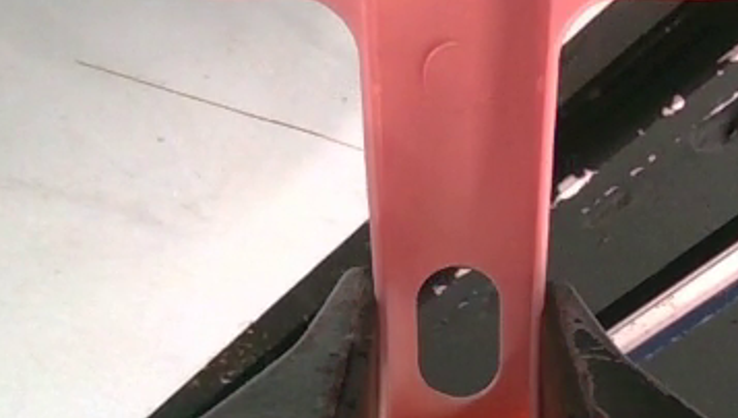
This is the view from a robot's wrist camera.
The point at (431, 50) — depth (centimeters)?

About 11.8 centimeters.

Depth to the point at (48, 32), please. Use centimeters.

About 18.8 centimeters.

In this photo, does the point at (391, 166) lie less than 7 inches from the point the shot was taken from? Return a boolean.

True

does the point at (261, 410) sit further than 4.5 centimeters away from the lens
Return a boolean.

True

